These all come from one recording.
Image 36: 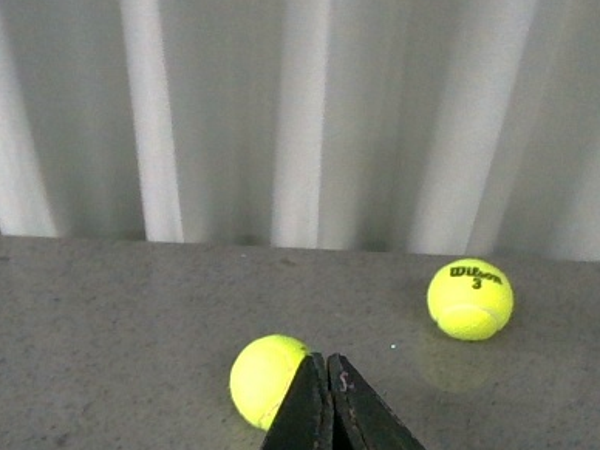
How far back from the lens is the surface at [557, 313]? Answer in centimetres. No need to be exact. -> about 59 cm
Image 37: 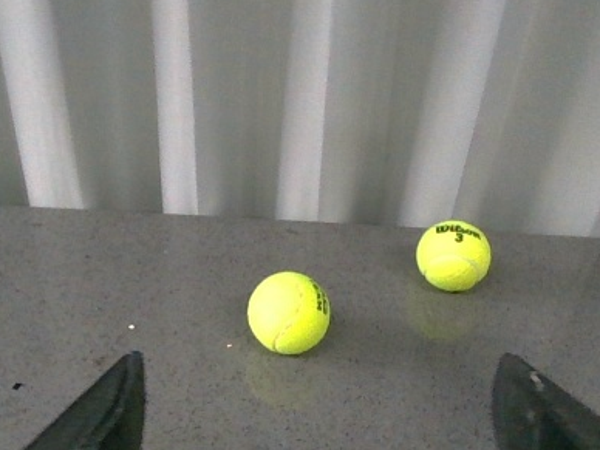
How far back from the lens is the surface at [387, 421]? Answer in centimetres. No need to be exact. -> about 46 cm
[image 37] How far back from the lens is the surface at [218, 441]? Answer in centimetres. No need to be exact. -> about 42 cm
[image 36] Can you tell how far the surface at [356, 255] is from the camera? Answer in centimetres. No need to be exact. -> about 65 cm
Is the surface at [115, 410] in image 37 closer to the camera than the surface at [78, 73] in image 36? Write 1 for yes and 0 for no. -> 1
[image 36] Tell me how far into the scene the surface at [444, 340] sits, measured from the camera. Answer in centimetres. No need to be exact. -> about 54 cm
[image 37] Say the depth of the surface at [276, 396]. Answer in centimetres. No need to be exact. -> about 47 cm
